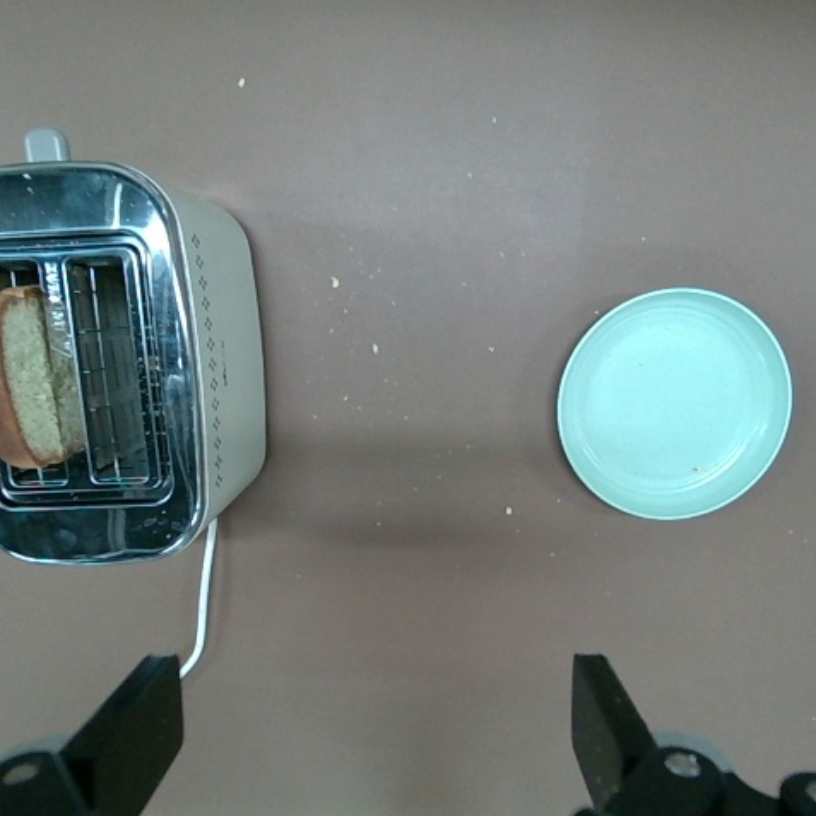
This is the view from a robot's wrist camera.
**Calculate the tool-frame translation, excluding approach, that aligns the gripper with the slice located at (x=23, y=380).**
8.4 inches to the left, 2.6 inches up.

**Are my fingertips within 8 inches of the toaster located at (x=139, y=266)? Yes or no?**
No.

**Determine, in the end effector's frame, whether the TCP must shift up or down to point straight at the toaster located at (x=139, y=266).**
Up.

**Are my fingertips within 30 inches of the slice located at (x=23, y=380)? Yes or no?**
Yes.

